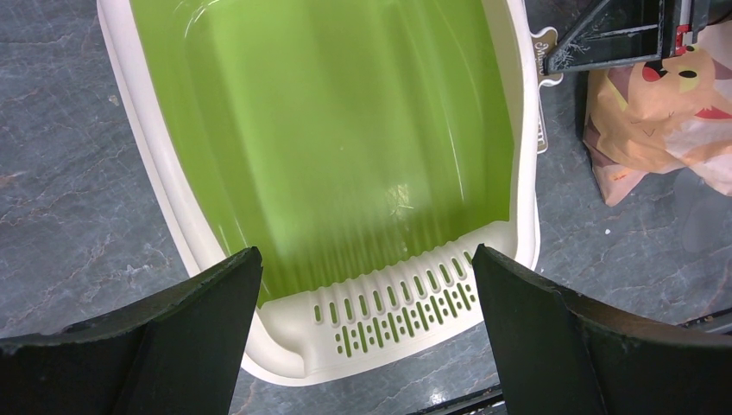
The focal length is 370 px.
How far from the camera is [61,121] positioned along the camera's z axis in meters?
0.310

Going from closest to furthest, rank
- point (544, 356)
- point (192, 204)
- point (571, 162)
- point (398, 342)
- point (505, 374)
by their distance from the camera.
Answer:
1. point (544, 356)
2. point (505, 374)
3. point (192, 204)
4. point (398, 342)
5. point (571, 162)

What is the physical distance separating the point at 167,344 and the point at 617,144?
1.415 feet

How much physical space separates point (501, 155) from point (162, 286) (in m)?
0.331

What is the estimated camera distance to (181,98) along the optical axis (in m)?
0.316

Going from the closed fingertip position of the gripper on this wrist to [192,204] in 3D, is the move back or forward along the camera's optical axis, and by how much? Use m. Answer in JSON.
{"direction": "forward", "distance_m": 0.055}

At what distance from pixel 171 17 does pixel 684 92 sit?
1.478 ft

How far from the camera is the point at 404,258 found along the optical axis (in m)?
0.387

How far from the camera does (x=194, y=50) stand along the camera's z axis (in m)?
0.321

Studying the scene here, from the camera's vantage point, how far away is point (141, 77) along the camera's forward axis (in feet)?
0.626

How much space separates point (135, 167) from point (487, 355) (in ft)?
1.355

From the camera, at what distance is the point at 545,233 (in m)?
0.428

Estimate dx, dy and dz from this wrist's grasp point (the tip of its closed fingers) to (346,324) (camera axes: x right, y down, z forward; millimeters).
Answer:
(-18, 72, 142)

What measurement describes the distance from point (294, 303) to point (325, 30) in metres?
0.248

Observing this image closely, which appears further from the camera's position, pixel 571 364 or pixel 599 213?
pixel 599 213

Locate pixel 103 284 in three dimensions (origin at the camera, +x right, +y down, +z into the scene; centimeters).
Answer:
(-24.1, 6.9, 33.1)

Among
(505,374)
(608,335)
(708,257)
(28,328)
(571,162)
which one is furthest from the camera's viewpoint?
(708,257)

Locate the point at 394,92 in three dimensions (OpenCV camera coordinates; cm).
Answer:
(2.3, -11.4, 36.9)

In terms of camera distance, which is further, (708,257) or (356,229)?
(708,257)

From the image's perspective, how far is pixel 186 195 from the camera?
7.94 inches

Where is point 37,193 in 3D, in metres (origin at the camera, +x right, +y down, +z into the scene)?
(-0.283, -0.013, 0.312)

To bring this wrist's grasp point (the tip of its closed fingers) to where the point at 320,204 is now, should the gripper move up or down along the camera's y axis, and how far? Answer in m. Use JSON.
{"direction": "up", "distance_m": 0.022}

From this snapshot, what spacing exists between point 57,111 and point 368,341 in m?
0.320

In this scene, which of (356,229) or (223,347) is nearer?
(223,347)

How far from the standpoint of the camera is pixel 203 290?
9.7cm

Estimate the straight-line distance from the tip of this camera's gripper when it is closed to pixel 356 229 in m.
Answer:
0.226

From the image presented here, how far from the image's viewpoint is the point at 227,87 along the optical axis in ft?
1.094
